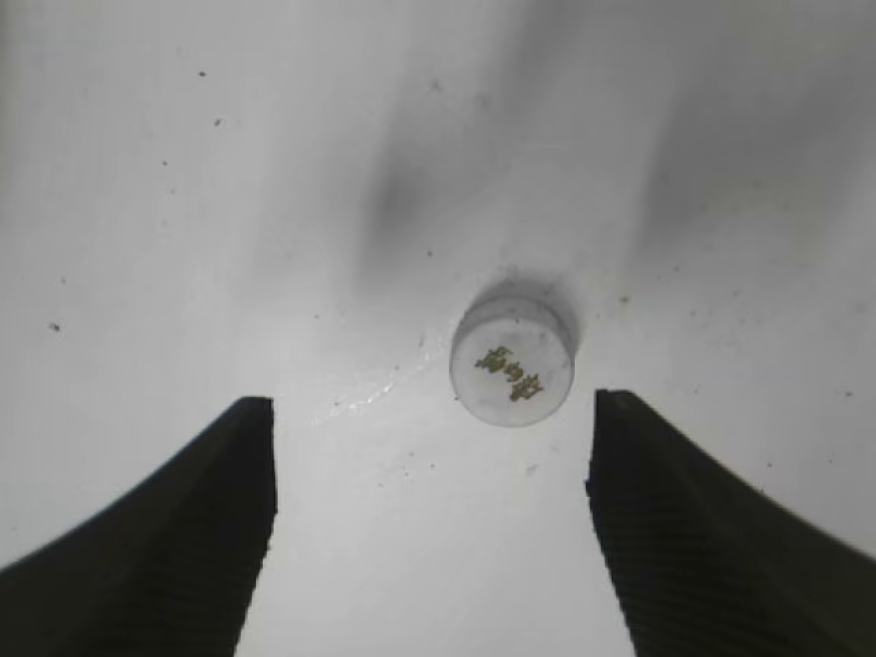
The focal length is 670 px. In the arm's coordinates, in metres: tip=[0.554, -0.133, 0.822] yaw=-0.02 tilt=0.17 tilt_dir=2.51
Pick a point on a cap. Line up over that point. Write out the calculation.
Cap: pixel (512, 363)
Spot straight below the gripper: (452, 366)
Offset right in the picture ≈ 0.014 m
Offset up in the picture ≈ 0.002 m
Picture right, in the arm's axes = (cos(yaw), sin(yaw)) = (cos(-0.02), sin(-0.02)) = (1.000, -0.020)
Picture up, in the arm's axes = (-sin(yaw), cos(yaw)) = (0.020, 1.000)
Move = offset right · picture right + offset up · picture up = 0.014 · (1.000, -0.020) + 0.002 · (0.020, 1.000) = (0.014, 0.002) m
Target = tip + move = (0.554, -0.133) + (0.014, 0.002) = (0.568, -0.131) m
Distance to move = √(0.014² + 0.002²) = 0.014 m
Lined up already (within 0.02 m)? 0.014 < 0.02, so yes
